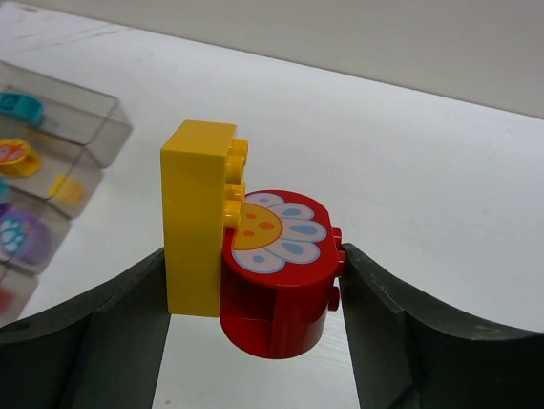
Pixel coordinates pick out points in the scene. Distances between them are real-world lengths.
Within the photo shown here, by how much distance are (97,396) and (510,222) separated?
51.4 cm

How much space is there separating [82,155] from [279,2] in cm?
32.0

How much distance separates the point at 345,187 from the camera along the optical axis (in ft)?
1.614

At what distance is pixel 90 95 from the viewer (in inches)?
19.58

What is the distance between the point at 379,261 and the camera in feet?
1.480

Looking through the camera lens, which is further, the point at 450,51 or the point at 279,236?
the point at 450,51

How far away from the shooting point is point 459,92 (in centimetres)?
53.3

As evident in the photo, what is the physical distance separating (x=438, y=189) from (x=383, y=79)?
0.185 meters

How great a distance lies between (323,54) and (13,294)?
0.501m

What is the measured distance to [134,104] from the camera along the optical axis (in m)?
0.553

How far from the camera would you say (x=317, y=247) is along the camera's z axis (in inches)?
5.07

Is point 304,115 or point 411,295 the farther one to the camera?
point 304,115

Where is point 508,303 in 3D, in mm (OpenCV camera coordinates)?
(271, 113, 428)

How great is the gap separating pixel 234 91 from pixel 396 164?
25.7 cm

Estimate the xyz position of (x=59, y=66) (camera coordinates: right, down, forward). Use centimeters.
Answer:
(-33.4, -21.7, 58.6)

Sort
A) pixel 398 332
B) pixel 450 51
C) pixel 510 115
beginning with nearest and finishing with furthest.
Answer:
pixel 398 332
pixel 450 51
pixel 510 115

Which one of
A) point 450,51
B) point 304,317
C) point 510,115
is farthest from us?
point 510,115

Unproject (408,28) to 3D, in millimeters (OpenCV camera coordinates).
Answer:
(172, -222, 473)

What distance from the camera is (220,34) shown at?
1.891 ft

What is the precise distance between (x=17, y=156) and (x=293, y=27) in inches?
15.95

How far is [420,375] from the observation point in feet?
0.220

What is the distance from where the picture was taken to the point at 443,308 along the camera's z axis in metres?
0.084
